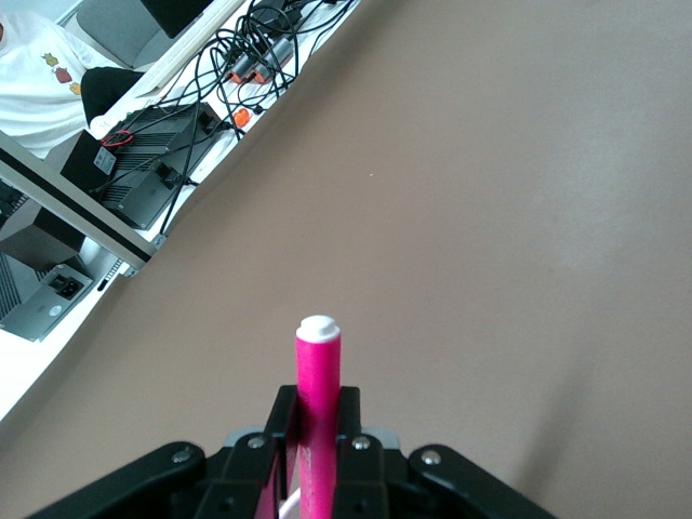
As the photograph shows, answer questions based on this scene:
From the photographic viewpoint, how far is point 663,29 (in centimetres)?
41.5

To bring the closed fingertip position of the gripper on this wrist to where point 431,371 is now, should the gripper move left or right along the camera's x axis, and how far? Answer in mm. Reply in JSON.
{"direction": "right", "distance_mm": 76}

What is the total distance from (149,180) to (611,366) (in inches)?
25.93

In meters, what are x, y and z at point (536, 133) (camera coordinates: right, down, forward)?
(0.188, -0.127, 0.415)

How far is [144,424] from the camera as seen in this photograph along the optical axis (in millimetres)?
435

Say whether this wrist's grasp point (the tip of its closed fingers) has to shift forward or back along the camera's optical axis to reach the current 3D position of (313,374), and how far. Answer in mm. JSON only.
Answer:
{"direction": "back", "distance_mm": 22}

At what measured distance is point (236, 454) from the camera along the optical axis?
0.370 feet

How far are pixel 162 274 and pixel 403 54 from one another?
0.466 m

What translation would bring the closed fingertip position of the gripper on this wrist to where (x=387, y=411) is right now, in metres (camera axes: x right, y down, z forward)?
(0.041, 0.058, 0.163)

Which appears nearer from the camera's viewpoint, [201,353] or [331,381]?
[331,381]

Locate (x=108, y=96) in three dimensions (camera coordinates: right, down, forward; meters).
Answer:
(-0.727, -0.499, 1.256)

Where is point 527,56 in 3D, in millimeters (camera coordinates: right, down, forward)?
(209, -240, 486)

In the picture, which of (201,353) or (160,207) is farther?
(160,207)

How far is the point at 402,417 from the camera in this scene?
31.9cm

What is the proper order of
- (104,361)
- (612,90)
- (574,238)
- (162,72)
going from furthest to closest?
(162,72)
(104,361)
(612,90)
(574,238)

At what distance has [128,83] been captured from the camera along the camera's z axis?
1275 millimetres

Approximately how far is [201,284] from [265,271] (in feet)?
0.320

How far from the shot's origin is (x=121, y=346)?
0.526 m

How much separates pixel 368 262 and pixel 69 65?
1820 mm

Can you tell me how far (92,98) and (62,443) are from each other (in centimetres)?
112.8

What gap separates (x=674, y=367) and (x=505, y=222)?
0.166 meters

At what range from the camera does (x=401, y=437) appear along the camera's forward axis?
31.1 cm

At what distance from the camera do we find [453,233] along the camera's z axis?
39.3cm

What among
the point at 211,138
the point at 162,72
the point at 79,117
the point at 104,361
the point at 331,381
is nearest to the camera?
the point at 331,381

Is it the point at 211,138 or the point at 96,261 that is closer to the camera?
the point at 96,261

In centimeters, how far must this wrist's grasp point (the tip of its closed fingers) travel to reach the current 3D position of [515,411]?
18.1

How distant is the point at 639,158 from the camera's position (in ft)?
1.143
